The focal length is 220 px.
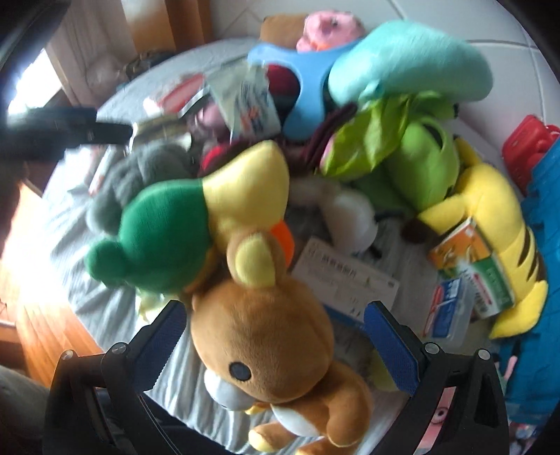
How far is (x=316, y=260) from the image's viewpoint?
0.748 ft

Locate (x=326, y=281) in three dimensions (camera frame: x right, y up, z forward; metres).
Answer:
(0.053, -0.044, 0.220)

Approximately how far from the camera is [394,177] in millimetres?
242

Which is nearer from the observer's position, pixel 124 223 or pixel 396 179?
pixel 124 223

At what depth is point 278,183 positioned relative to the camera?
0.583ft

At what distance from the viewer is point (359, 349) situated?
0.20 meters

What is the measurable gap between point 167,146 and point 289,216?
181mm

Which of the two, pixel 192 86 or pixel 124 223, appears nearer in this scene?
pixel 124 223

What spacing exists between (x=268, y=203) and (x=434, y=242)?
24.0 centimetres

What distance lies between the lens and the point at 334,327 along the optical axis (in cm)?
21.5

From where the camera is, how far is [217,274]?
0.544ft

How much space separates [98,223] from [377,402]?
41.2cm

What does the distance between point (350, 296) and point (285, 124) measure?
228mm

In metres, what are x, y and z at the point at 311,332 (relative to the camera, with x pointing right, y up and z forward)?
(0.021, -0.055, 0.118)

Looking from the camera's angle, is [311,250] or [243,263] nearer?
[243,263]

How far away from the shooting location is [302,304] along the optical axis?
4.85 inches

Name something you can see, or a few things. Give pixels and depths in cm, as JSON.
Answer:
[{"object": "brown plush bear", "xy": [273, 353], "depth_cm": 11.2}]

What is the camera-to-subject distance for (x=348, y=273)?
0.732 ft
